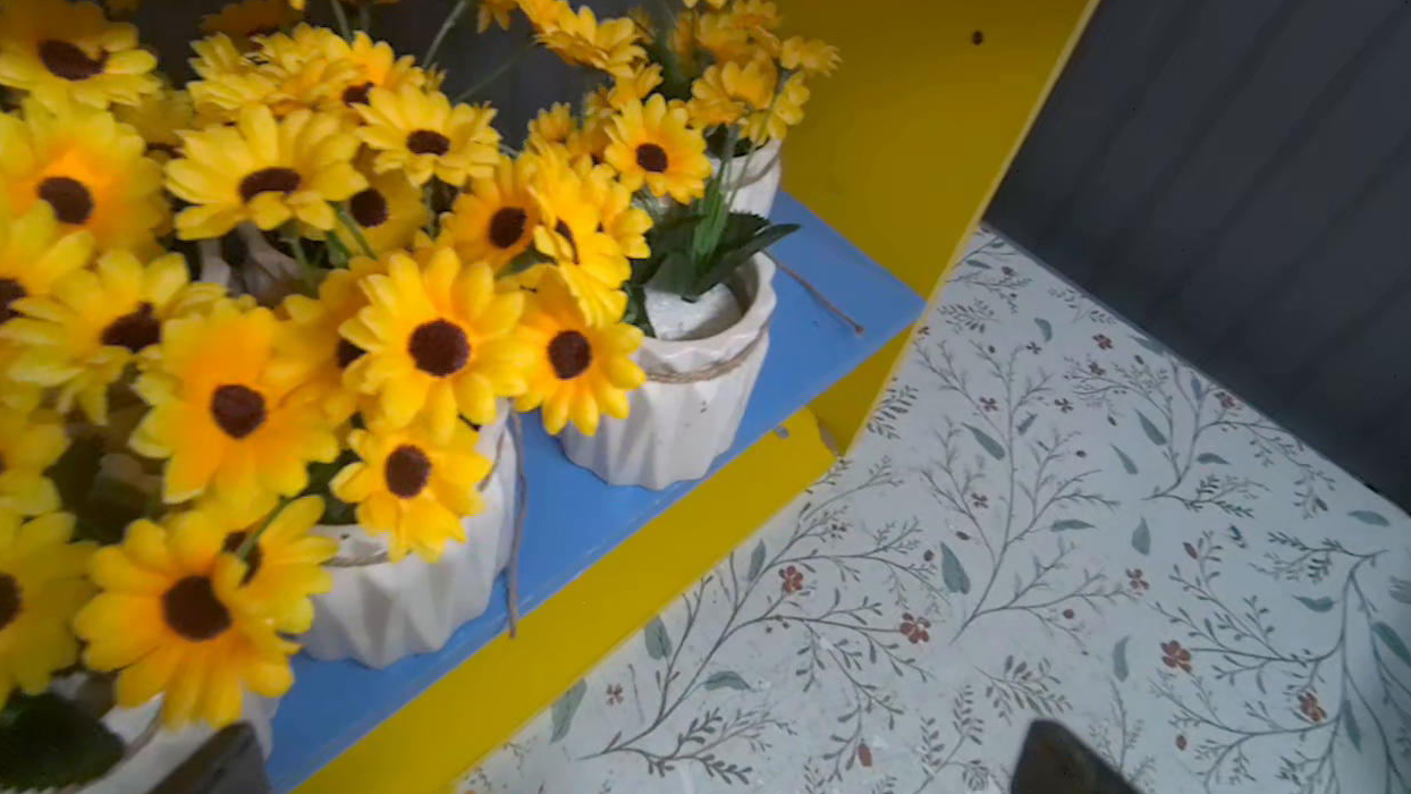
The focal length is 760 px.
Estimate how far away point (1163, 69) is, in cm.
61.9
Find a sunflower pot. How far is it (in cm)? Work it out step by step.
Position in the image: (656, 448)
Endpoints: (606, 481), (775, 298)
Span in the image = √((775 - 606)² + (481 - 298)²) = 249 px
True span ≈ 9.7 cm
Depth = focal length · true span / span in the image = 760 · 9.7 / 249 = 29.6 cm
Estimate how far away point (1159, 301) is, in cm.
69.4
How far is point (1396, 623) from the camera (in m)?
0.492
